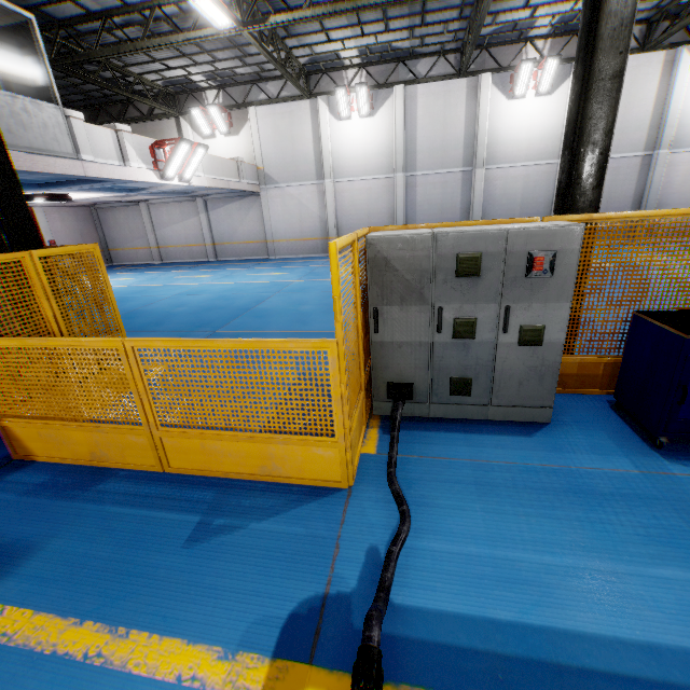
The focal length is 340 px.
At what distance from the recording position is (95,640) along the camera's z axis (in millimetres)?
2209

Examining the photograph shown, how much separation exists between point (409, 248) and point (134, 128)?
79.6ft

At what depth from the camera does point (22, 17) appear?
802 cm

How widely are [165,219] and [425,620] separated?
82.4 ft

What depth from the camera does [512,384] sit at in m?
3.91

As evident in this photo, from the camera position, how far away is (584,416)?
13.4ft

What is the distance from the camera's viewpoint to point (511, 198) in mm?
17938

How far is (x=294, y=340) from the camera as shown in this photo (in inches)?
111

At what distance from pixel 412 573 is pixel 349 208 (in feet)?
63.9

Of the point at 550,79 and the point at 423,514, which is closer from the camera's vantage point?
the point at 423,514

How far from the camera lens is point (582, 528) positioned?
107 inches

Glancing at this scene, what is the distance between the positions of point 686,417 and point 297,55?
1940 cm

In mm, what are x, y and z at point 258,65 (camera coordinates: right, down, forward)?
(-4092, -13190, 16266)

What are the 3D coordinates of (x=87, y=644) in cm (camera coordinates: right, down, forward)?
(-163, 190, 219)

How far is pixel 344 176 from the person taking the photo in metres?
19.0

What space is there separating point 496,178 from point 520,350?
57.2 feet

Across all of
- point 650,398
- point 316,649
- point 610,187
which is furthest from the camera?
point 610,187

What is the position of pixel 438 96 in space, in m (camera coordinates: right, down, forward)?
(4.57, -12.18, 16.91)

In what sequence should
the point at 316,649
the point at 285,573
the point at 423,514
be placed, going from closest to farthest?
1. the point at 316,649
2. the point at 285,573
3. the point at 423,514

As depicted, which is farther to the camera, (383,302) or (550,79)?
(550,79)

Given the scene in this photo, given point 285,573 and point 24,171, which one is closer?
point 285,573

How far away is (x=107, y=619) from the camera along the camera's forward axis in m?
2.33

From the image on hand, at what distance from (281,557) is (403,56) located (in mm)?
21073
